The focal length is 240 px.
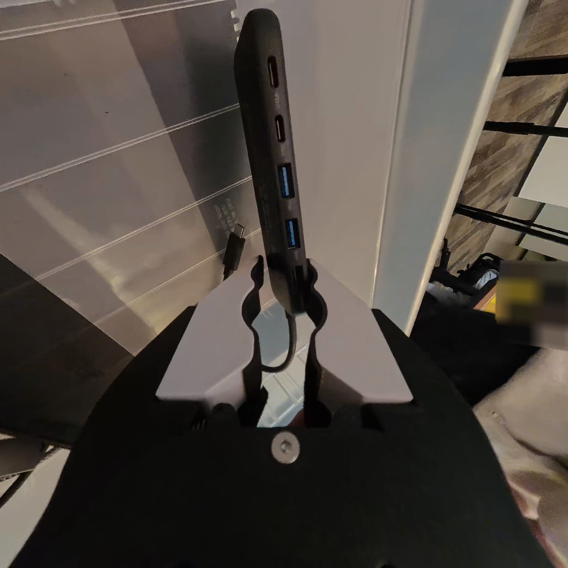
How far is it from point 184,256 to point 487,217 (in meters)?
1.41

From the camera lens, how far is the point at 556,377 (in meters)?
0.42

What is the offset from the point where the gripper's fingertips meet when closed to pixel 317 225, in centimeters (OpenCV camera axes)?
(2.8, -3.5, 4.8)

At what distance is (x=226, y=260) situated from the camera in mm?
148

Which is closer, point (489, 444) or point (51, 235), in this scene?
point (489, 444)

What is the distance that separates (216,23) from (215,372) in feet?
0.46

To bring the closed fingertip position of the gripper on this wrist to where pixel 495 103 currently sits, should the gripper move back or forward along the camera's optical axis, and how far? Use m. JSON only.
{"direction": "forward", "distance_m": 1.646}

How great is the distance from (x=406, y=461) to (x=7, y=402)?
0.315 ft

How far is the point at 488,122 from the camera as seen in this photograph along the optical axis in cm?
87.8

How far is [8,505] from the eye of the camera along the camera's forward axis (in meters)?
0.15

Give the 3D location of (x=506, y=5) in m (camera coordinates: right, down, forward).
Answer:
(0.049, -0.061, 0.052)

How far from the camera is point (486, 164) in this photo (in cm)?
229.8

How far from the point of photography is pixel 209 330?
8.3 cm

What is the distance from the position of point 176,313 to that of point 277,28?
149mm

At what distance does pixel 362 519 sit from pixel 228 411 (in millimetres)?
34

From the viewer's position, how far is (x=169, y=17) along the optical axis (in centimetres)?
9.1

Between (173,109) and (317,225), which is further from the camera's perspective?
(317,225)

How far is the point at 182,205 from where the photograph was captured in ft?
0.42

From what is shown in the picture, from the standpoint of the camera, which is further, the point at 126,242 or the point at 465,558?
the point at 126,242

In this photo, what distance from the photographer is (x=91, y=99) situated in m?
0.09

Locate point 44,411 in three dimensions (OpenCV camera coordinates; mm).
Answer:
(-70, 37, 69)

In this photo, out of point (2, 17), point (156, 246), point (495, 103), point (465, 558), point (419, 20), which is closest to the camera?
point (465, 558)

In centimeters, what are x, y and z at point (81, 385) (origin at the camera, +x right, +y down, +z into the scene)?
(-10.5, 5.3, 12.3)

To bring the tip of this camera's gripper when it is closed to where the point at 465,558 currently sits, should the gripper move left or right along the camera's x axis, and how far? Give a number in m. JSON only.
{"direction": "right", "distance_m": 0.028}

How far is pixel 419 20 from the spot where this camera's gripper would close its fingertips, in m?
0.18

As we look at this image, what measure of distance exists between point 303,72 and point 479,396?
2.249 ft

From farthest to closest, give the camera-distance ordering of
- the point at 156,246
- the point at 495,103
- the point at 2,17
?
1. the point at 495,103
2. the point at 156,246
3. the point at 2,17
